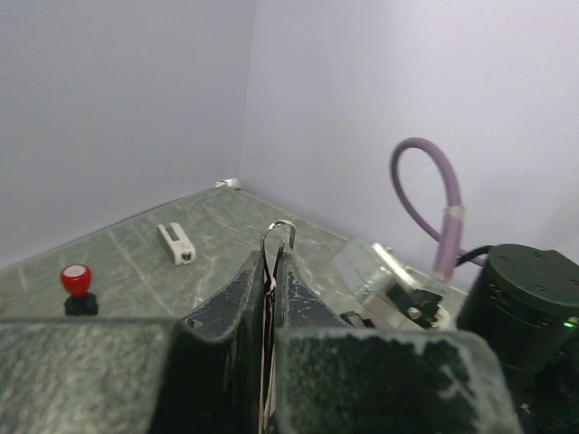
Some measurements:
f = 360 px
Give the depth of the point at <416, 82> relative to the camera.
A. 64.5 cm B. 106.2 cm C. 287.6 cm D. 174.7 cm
A.
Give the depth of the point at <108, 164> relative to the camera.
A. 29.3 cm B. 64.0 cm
B.
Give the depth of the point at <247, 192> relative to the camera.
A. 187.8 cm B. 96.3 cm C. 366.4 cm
B.
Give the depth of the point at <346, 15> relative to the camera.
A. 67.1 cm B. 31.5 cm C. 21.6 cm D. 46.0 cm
A.
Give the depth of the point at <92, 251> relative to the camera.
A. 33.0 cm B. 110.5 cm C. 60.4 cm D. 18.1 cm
C.
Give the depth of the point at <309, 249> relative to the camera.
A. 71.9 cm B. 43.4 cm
A.
